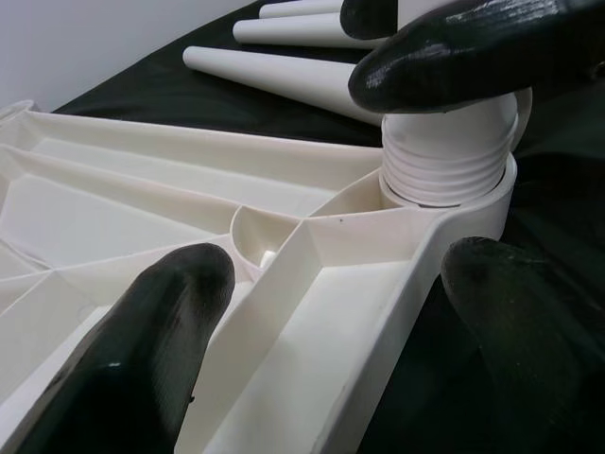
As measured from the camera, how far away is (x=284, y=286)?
0.161 metres

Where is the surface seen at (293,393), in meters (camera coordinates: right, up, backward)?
(-0.004, -0.061, -0.140)

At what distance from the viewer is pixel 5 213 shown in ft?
1.115

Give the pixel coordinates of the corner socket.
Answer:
[444,189]

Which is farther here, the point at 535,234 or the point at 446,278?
the point at 535,234

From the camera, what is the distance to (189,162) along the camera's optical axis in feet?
0.911

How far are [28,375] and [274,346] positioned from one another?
0.120 m

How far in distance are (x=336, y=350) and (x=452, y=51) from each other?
109 millimetres

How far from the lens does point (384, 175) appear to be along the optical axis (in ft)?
0.518

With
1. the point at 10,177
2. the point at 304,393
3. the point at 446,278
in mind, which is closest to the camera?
the point at 446,278

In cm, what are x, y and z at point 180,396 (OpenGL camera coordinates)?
(-2.3, -3.1, -7.0)

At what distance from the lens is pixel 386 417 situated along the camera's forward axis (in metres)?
0.130

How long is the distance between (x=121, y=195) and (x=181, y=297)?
235 millimetres

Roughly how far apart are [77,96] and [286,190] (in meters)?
0.402

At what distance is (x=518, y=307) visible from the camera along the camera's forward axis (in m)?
0.072

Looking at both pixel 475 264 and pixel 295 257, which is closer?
pixel 475 264

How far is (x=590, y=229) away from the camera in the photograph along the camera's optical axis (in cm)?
16.5

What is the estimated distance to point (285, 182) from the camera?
0.231 metres
